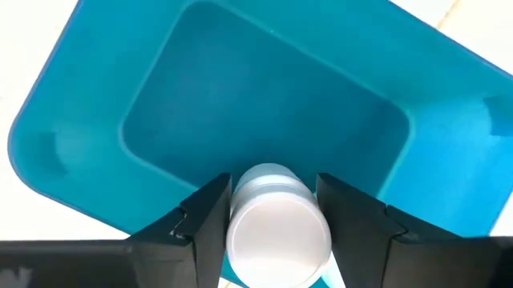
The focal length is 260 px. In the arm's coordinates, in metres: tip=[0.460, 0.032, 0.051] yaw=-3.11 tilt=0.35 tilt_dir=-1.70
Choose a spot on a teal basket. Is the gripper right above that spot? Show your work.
Teal basket: at (191, 90)
Going straight down, the gripper lands at: (280, 187)
Error right in the picture ≈ -0.046 m
Error up in the picture ≈ 0.050 m
Picture right, in the arm's axes = (cos(yaw), sin(yaw)) = (cos(-3.11), sin(-3.11)) = (-1.000, -0.032)
Picture up, in the arm's axes = (-sin(yaw), cos(yaw)) = (0.032, -1.000)
Move = error right · picture right + error up · picture up = -0.046 · (-1.000, -0.032) + 0.050 · (0.032, -1.000) = (0.048, -0.049) m
Target = tip + move = (0.460, 0.032) + (0.048, -0.049) = (0.508, -0.017) m
Distance to move = √(0.048² + (-0.049)²) = 0.069 m
Lined up (within 0.02 m)? 0.069 ≥ 0.02, so no
